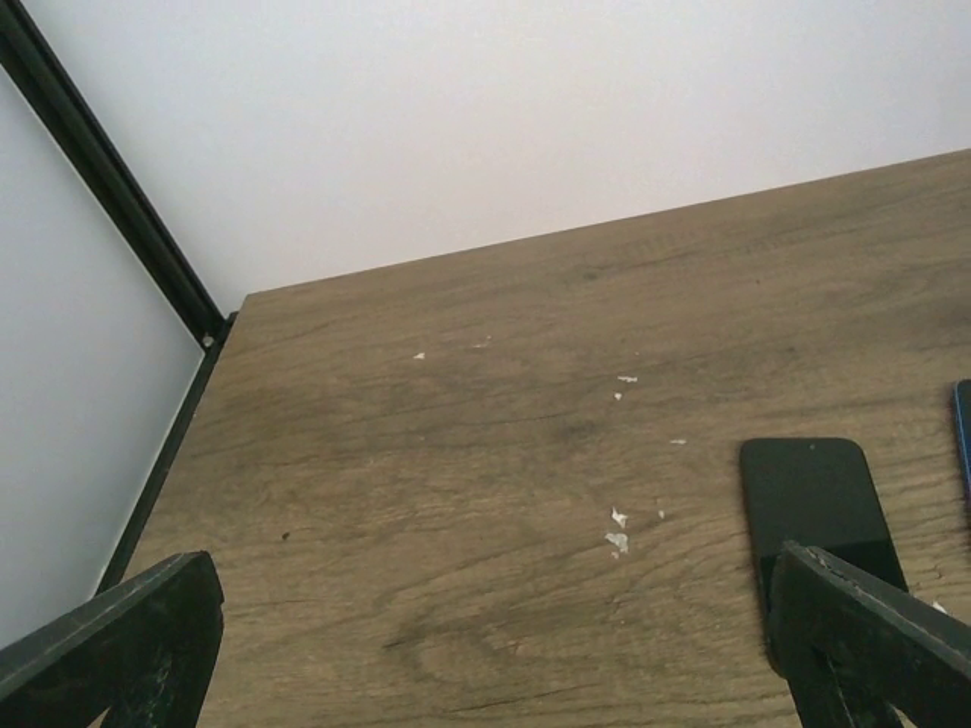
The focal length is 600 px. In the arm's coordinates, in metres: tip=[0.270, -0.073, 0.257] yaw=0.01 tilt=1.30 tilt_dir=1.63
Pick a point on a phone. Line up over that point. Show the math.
Phone: pixel (810, 493)
Where the gripper would land: below the image
Gap right in the image: about 0.147 m
Gap up in the image: about 0.167 m
Image right, in the arm's axes = (cos(yaw), sin(yaw)) = (cos(0.01), sin(0.01)) = (1.000, 0.010)
Image up, in the arm's axes = (-sin(yaw), cos(yaw)) = (-0.010, 1.000)
Move = gap right * image right + gap up * image up = 0.147 * (1.000, 0.010) + 0.167 * (-0.010, 1.000) = (0.145, 0.168) m
Goal = tip + move = (0.270, -0.073) + (0.145, 0.168) = (0.415, 0.095) m
Length of the move = sqrt(0.145^2 + 0.168^2) = 0.222 m
Lined up already (within 0.02 m)? 0.222 >= 0.02, so no
